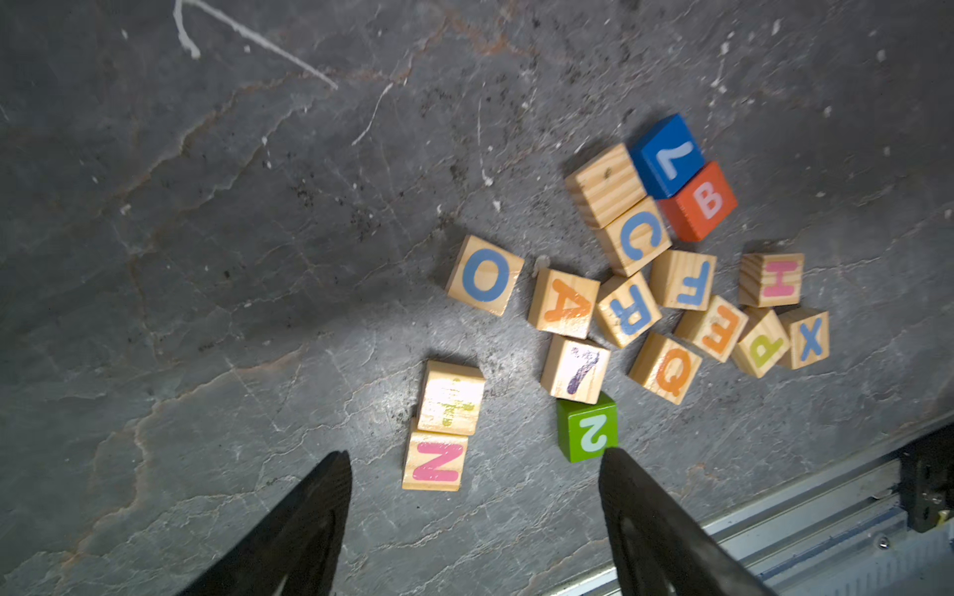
Query: Question for the scene: gripper goes 1.5 inches ahead in its facing direction — is the wooden block at [664, 369] still beyond it?
(A) Yes
(B) No
Result: A
Query: Sideways, where's the wooden block at [664, 369] compared to the fingertips?
(A) 4 inches left
(B) 4 inches right
Result: B
